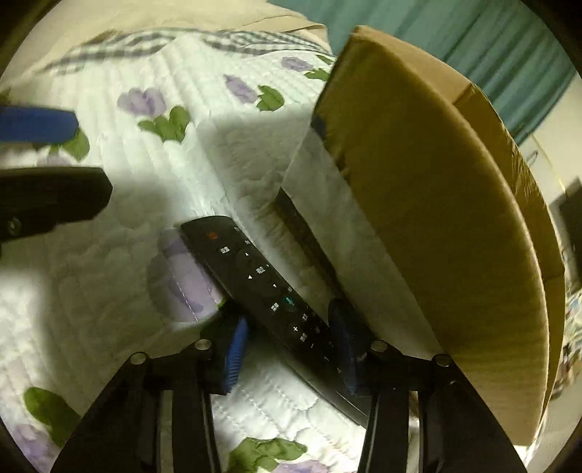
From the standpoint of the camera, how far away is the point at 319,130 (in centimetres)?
6.4

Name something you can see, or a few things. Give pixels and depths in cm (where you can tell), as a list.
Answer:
- cardboard box (437, 218)
- long black remote control (266, 287): 9.3 cm

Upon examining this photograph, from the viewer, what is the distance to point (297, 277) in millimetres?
119

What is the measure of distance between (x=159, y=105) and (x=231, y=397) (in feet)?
0.589

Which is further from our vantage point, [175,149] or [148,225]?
[175,149]

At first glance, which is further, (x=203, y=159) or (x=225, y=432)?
(x=203, y=159)

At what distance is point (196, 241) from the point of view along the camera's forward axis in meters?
0.090

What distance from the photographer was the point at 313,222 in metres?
0.099

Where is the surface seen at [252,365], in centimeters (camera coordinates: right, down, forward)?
(-1.7, 5.3, 8.8)

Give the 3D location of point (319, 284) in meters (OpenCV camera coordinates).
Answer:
(0.016, 0.022, 0.121)

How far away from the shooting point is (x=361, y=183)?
6.1cm

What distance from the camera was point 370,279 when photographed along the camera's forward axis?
0.264 ft

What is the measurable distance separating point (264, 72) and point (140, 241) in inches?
8.59

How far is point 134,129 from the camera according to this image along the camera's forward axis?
9.6 cm

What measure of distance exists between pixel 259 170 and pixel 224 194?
3.0cm

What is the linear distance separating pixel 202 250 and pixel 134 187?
1.95 inches

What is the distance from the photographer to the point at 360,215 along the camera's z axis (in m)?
0.068
